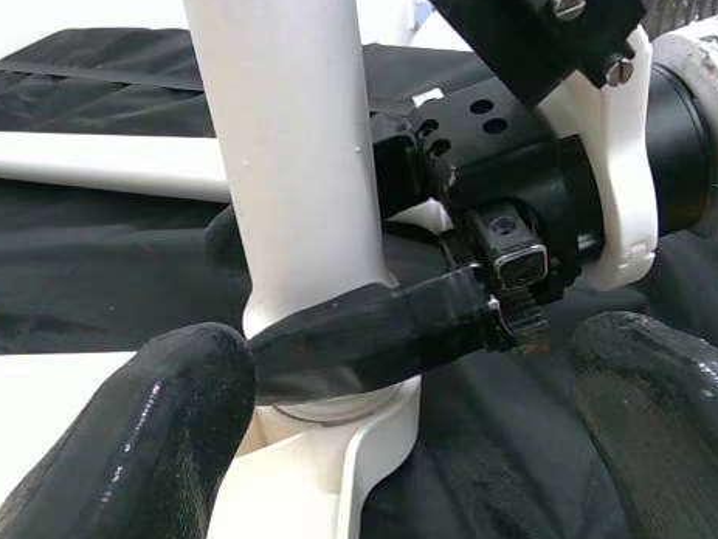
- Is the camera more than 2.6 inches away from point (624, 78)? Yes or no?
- Yes.
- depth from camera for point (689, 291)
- Point (689, 291) sits about 11.5 inches away.
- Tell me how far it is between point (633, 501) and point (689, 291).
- About 9.6 inches apart.
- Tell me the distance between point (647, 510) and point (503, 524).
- It comes to 5.7 inches.
